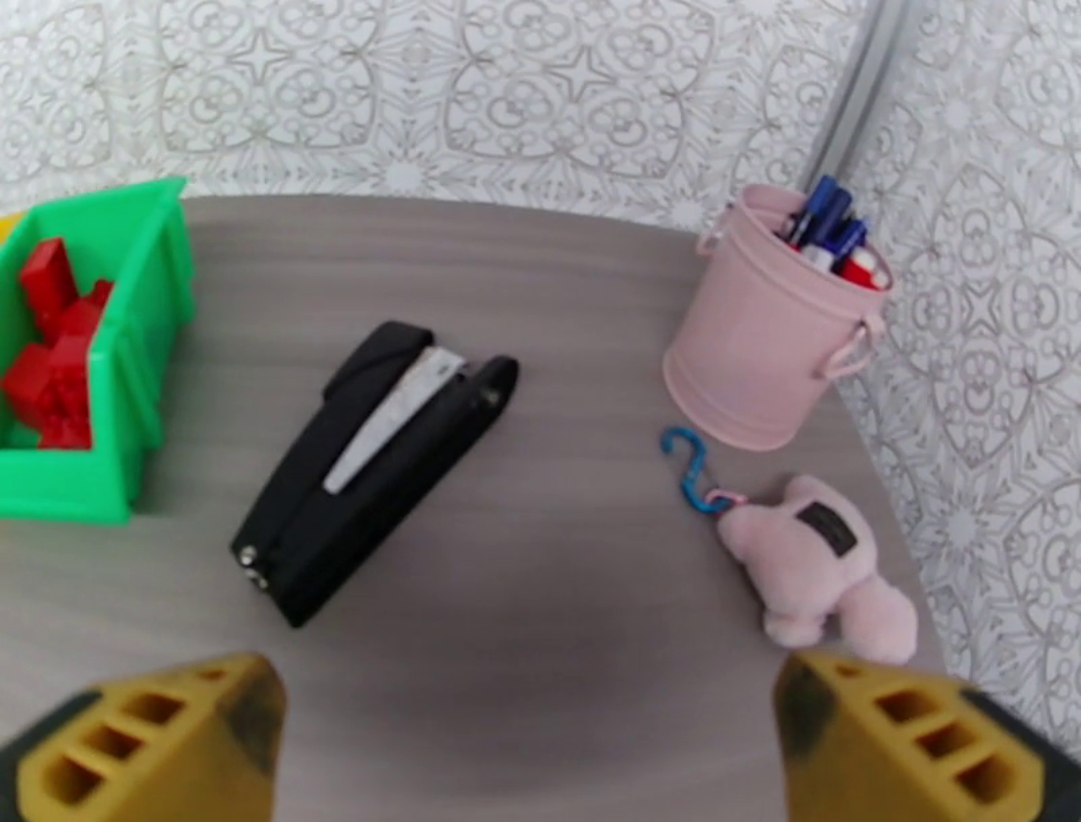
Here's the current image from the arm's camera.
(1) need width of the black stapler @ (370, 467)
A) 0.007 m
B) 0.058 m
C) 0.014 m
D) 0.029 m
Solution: B
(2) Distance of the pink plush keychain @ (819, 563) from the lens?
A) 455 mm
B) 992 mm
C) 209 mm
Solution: C
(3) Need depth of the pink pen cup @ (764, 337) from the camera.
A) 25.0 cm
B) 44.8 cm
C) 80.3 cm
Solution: A
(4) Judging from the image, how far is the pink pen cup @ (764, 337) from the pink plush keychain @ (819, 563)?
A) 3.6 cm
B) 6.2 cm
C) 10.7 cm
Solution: C
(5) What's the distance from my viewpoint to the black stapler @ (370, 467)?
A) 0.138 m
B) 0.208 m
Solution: B
